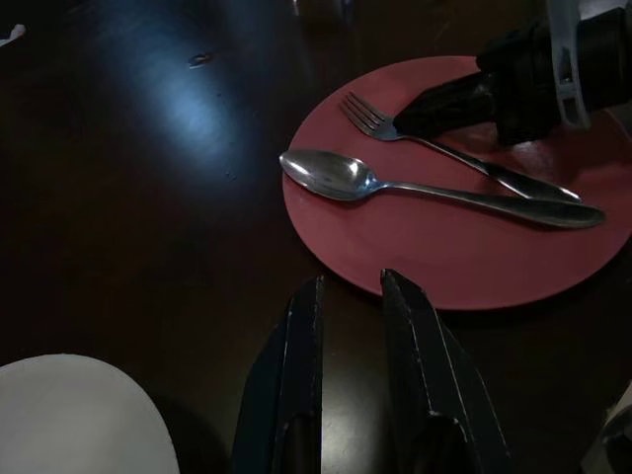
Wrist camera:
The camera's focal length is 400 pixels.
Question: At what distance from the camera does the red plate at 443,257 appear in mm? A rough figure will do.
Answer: It's roughly 222 mm from the lens.

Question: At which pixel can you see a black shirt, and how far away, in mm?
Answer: I can't tell, because I don't see any black shirt.

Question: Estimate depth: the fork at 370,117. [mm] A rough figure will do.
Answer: It's about 296 mm away.

